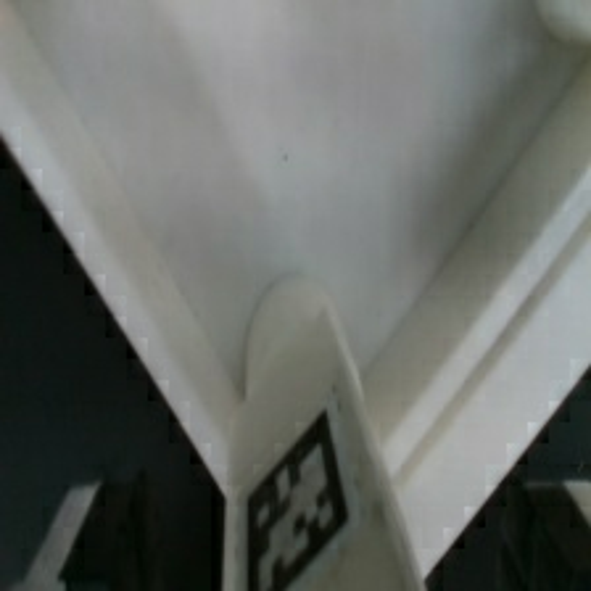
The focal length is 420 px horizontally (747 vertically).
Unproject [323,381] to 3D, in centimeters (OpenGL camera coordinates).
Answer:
(0.6, -1.2, -9.7)

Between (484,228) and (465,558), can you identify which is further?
(465,558)

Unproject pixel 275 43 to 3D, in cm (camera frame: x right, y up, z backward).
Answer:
(-0.7, 4.2, -12.6)

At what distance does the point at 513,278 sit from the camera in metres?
0.118

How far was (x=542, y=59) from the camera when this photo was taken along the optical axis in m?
0.135

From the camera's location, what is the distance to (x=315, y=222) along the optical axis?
0.137 metres

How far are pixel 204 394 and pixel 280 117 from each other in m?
0.053

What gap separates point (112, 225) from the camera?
0.114 metres

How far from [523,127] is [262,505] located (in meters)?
0.112

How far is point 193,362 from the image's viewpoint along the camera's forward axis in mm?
122

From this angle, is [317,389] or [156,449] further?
[156,449]

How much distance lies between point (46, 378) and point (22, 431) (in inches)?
0.56

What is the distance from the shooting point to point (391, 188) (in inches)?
5.42

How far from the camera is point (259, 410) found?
108mm

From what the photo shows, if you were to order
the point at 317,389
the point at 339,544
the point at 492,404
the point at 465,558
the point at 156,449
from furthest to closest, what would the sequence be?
1. the point at 465,558
2. the point at 156,449
3. the point at 492,404
4. the point at 317,389
5. the point at 339,544

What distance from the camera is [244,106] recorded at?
128 millimetres

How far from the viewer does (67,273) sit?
132 millimetres

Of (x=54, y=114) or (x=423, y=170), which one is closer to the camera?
(x=54, y=114)

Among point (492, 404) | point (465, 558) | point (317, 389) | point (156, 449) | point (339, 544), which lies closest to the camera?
point (339, 544)

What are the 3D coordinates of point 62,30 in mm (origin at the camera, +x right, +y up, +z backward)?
(-68, 42, -119)

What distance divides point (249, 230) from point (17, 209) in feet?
0.230

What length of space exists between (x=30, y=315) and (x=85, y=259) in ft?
0.144
